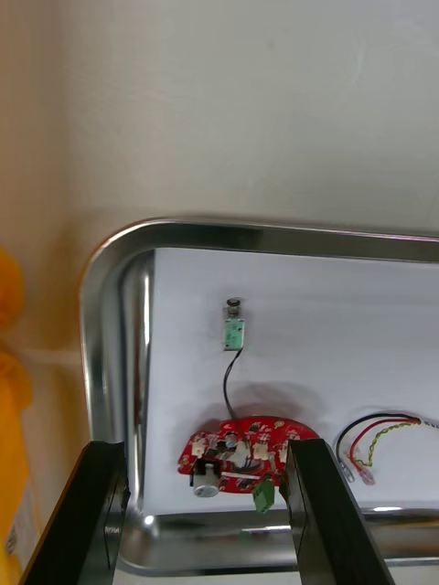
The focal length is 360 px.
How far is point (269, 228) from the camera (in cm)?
14.1
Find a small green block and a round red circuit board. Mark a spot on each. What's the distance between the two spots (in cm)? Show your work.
Small green block: at (264, 494), depth ≈ 24.1 cm
Round red circuit board: at (269, 441), depth ≈ 21.9 cm
Gap in the image plane ≈ 4.6 cm
Depth gap = 24.1 − 21.9 = 2.2 cm
Distance = √(gap in the image plane² + depth gap²) = √(4.6² + 2.2²) = 5.1 cm
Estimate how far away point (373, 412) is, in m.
0.234
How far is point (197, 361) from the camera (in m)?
0.203
